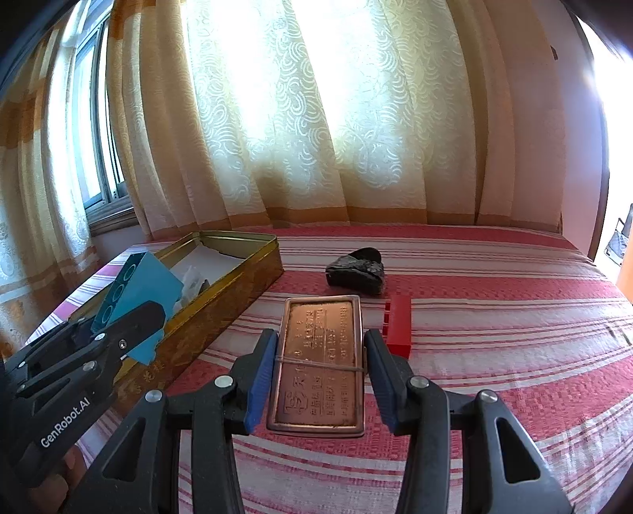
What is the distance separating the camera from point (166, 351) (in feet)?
0.58

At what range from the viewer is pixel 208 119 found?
35.9 centimetres

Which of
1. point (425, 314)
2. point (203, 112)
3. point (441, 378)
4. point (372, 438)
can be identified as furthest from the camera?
point (203, 112)

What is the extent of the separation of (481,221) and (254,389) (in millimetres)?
495

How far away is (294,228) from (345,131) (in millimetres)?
220

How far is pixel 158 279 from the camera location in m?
0.13

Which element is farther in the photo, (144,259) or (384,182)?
(384,182)

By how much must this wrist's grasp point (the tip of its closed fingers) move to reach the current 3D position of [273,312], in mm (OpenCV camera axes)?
(-52, 8, 134)

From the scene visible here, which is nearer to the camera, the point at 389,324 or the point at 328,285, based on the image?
the point at 389,324

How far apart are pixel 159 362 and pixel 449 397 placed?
0.702ft

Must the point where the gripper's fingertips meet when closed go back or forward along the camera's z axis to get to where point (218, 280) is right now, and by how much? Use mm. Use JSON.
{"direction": "forward", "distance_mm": 100}

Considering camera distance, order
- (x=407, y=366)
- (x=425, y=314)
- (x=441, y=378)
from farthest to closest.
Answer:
(x=425, y=314), (x=441, y=378), (x=407, y=366)

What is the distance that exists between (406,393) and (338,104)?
0.44m

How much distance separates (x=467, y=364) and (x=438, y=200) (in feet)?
1.10

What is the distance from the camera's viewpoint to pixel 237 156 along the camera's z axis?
40.7 centimetres

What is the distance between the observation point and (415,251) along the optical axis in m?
0.35

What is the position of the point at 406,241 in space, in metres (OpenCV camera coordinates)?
(0.144, -0.051, 0.380)

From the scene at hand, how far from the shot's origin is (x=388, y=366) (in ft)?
0.29

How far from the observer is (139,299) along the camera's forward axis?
0.380 feet

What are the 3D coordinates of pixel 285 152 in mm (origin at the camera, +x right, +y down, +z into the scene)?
(-62, -222, 406)

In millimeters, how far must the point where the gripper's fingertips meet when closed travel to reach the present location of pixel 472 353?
147

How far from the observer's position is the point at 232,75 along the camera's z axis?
0.35 m

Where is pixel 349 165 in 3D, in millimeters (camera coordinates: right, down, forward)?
(55, -197, 414)

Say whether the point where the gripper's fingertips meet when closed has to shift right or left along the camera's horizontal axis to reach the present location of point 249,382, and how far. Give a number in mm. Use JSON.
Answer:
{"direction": "left", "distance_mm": 26}

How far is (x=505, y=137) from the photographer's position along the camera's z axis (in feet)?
0.94

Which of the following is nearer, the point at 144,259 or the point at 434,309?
the point at 144,259

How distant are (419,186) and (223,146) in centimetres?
37.3
